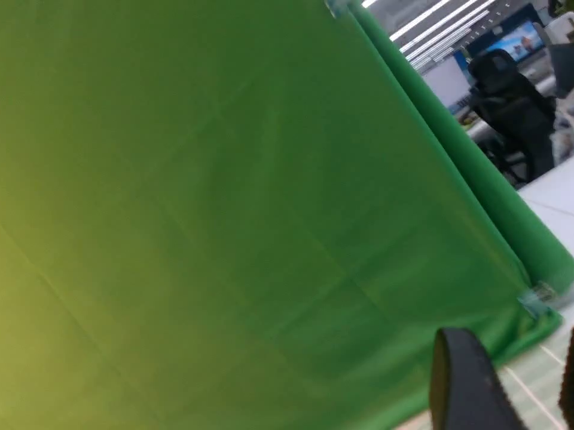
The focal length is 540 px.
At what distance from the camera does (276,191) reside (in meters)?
0.67

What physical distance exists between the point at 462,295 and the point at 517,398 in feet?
0.45

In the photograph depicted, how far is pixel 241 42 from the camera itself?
64.4cm

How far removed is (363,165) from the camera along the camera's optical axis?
652 mm

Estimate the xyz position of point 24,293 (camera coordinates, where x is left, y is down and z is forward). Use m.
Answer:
(0.337, 0.102, 0.724)

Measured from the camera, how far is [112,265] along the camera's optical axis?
27.65 inches

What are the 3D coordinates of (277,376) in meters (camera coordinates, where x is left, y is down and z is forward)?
(0.012, 0.211, 0.706)

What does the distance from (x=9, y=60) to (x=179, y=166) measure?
0.762ft

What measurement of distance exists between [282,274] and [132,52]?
1.050ft

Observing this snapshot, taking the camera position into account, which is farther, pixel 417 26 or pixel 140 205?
pixel 417 26

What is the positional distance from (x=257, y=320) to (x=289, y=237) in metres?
0.12

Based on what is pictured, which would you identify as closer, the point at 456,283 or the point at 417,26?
the point at 456,283

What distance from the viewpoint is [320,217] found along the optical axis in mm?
667

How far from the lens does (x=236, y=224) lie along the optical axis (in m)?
0.68

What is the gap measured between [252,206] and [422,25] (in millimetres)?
3446

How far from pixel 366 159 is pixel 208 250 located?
22.6cm

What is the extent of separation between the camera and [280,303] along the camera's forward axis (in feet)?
2.26

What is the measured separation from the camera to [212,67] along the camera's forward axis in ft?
2.14

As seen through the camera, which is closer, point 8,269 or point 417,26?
point 8,269

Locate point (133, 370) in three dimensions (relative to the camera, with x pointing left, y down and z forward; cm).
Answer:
(20.1, 20.5, 72.5)

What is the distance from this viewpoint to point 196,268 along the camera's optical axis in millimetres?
693
